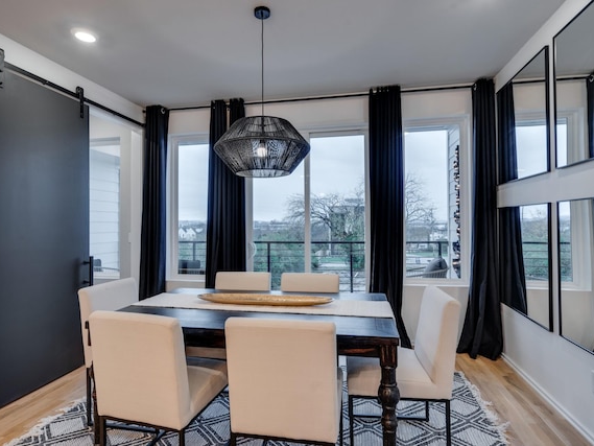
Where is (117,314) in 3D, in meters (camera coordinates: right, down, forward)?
(-0.83, 0.42, 1.69)

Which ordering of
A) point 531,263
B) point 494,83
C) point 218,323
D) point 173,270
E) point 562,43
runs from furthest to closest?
point 173,270
point 494,83
point 531,263
point 562,43
point 218,323

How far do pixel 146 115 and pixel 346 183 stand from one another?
2464mm

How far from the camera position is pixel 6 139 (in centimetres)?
263

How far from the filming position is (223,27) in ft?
8.60

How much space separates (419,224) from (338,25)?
2.20 metres

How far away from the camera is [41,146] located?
292cm

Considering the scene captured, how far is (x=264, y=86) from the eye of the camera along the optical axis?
12.2ft

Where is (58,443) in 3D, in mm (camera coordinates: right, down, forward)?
(-1413, 1307, 2159)

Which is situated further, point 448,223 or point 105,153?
point 105,153

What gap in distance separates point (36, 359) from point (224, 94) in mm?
2994

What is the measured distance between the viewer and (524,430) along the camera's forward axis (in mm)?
2313

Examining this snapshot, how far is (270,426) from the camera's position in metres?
1.66

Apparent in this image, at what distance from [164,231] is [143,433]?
7.86 ft

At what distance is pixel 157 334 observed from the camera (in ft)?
5.33

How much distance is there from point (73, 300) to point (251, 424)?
2402 mm

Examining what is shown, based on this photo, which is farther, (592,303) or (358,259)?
(358,259)

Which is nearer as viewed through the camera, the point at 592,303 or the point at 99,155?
the point at 592,303

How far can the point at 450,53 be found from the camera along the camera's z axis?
122 inches

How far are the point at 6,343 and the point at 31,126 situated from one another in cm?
163

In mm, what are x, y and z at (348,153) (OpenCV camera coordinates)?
(568, -781, 4134)

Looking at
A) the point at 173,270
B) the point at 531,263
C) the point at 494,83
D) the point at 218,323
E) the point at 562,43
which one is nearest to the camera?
the point at 218,323

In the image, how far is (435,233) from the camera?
13.0 ft
